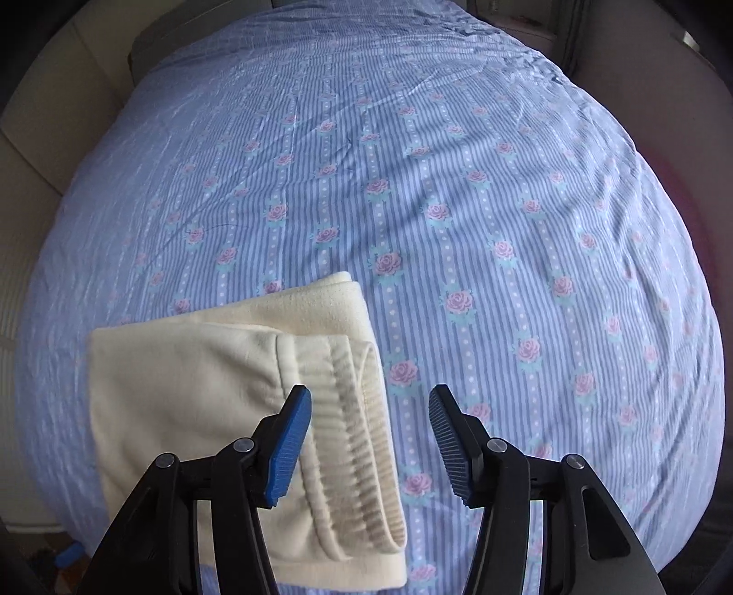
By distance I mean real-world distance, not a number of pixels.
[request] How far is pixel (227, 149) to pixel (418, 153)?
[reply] Approx. 255 millimetres.
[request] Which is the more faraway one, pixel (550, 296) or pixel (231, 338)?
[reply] Pixel (550, 296).
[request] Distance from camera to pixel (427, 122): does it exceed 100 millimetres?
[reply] Yes.
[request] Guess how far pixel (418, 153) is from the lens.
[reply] Approx. 262 millimetres.
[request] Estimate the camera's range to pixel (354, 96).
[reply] Approx. 310 millimetres.
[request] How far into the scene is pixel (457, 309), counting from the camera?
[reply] Approx. 209 millimetres.
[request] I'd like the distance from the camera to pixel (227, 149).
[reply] Approx. 302 millimetres.
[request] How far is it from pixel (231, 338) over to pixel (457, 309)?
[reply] Approx. 163 millimetres.
